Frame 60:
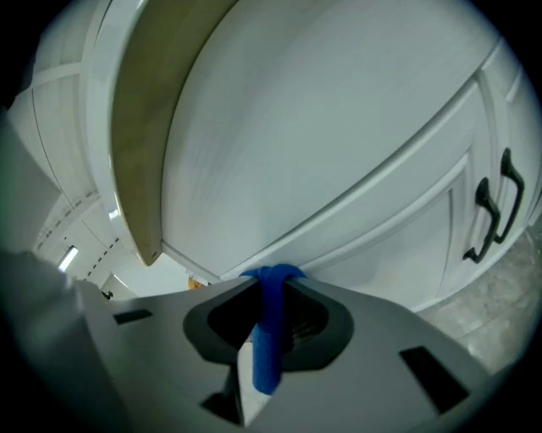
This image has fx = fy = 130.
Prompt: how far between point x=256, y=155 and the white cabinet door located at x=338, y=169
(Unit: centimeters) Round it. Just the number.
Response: 4

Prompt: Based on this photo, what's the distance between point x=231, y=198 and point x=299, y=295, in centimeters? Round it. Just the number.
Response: 8

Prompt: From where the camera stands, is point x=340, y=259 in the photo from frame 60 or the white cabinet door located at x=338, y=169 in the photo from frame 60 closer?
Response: white cabinet door located at x=338, y=169 in the photo from frame 60

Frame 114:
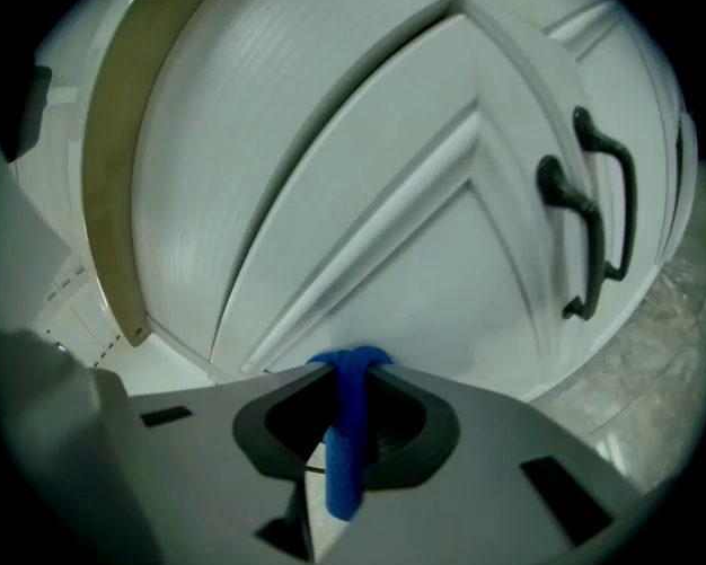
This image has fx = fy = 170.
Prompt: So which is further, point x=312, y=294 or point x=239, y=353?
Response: point x=239, y=353

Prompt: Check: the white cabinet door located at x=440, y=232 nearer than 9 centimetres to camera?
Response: yep

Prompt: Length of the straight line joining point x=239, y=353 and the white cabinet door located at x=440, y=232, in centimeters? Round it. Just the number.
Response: 17

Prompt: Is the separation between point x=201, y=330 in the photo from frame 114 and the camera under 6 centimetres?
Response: nope

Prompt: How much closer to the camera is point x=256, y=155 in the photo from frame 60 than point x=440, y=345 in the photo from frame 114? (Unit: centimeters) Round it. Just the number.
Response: 4

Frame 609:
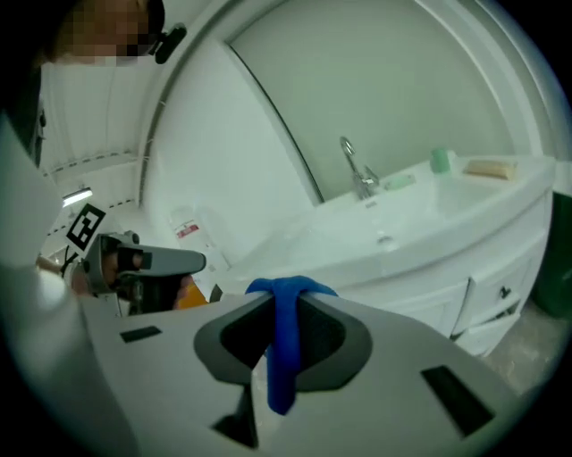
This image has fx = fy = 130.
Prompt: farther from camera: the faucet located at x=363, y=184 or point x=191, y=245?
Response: point x=191, y=245

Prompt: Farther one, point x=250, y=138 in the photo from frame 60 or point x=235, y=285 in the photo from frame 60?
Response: point x=235, y=285 in the photo from frame 60

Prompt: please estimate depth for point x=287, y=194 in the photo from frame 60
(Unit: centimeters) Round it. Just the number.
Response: 7

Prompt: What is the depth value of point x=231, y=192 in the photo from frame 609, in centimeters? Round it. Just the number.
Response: 82

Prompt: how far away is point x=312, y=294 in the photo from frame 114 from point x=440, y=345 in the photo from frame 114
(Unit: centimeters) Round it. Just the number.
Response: 9

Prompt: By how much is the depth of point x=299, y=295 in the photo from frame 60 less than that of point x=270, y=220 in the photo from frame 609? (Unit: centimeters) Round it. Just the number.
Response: 71

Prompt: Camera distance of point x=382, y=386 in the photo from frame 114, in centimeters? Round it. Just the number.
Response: 8

